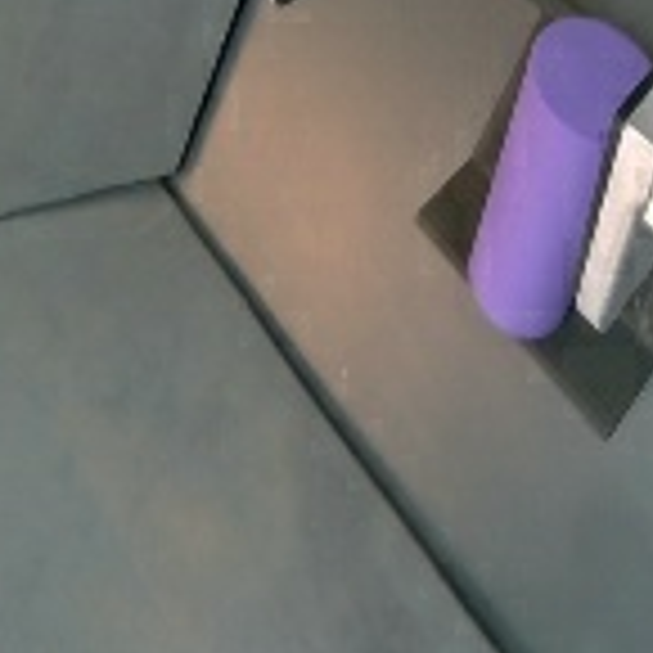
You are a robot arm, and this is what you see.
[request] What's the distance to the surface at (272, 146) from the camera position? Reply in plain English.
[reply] Looking through the camera, the surface at (272, 146) is about 44 cm away.
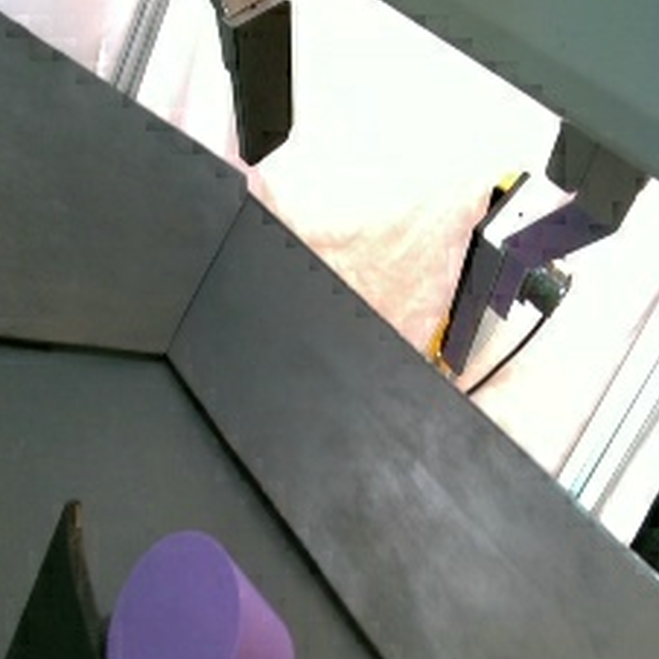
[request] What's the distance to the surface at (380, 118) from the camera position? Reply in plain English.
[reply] Looking through the camera, the surface at (380, 118) is about 61 cm away.
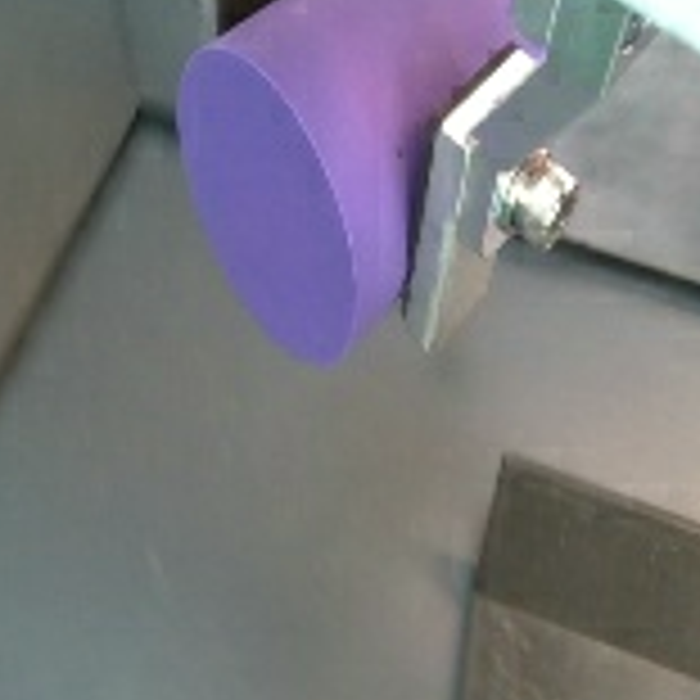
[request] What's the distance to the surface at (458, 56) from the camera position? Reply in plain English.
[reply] Looking through the camera, the surface at (458, 56) is about 14 cm away.
